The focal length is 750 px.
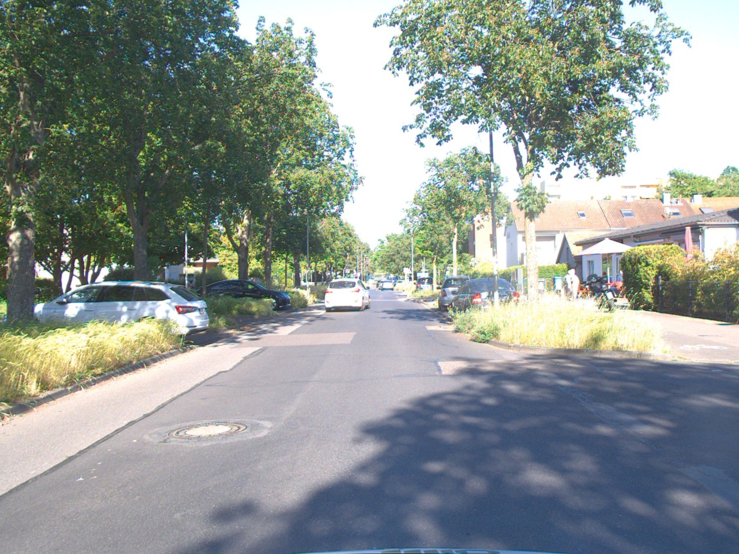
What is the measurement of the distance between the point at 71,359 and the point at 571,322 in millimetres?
9391

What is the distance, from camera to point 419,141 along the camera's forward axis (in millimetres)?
18834

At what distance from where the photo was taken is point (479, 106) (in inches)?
739

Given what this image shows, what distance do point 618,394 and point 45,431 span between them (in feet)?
21.8

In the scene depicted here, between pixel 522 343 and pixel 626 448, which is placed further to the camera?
pixel 522 343

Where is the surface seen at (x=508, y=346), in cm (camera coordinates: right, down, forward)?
(304, 144, 1621)

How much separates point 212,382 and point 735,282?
15.4 meters

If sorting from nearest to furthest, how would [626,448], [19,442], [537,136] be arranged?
[626,448] < [19,442] < [537,136]

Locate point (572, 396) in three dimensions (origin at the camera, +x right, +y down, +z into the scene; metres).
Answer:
(2.51, 1.41, 9.14)

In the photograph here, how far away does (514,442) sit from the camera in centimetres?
665

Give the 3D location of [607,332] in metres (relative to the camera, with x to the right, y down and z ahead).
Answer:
(4.66, 1.03, 14.41)

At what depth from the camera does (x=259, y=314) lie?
3100 centimetres

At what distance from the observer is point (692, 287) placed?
22.6m

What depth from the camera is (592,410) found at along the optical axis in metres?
8.12

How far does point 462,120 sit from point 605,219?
6261 cm

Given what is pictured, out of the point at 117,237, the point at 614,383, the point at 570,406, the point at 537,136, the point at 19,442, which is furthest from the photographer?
the point at 117,237

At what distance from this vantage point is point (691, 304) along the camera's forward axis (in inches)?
890

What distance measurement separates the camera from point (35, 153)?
15.6 meters

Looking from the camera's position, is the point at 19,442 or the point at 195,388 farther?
the point at 195,388

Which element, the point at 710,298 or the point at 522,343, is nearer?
the point at 522,343

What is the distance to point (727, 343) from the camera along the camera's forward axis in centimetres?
1484

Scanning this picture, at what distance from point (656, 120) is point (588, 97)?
3.42m

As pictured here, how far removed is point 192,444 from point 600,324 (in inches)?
415
